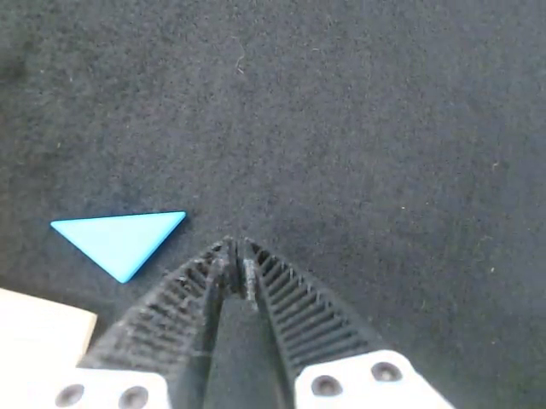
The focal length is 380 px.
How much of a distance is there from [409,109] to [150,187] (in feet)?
0.392

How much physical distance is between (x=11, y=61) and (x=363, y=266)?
0.165 meters

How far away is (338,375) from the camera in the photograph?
0.248ft

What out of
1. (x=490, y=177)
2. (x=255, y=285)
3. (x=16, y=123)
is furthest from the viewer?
(x=490, y=177)

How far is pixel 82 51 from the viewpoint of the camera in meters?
0.158

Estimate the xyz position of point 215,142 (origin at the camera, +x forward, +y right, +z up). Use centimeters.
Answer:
(16.1, -2.7, 2.6)

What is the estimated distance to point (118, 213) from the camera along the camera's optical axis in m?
0.151

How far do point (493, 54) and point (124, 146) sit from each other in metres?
0.178

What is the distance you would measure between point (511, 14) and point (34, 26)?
8.71 inches

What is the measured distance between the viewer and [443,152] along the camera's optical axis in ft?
0.583

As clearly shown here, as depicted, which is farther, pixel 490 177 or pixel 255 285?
pixel 490 177

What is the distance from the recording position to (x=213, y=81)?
0.540ft

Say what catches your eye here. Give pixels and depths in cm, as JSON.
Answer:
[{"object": "blue triangle", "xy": [124, 239], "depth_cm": 14.3}]

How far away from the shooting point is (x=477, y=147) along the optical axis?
0.594 ft

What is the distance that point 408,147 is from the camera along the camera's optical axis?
17.5 cm

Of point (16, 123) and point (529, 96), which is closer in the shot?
point (16, 123)

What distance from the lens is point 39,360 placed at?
137 millimetres

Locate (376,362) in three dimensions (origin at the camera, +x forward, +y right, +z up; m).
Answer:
(0.079, 0.019, -0.032)
